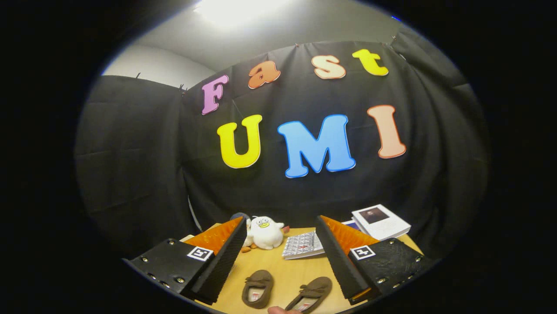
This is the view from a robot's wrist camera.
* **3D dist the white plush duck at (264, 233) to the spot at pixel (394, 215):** 57 cm.
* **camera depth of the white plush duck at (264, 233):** 56 cm.
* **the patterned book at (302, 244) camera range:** 50 cm.
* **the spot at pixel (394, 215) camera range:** 42 cm.
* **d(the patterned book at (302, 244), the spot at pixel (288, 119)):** 68 cm.
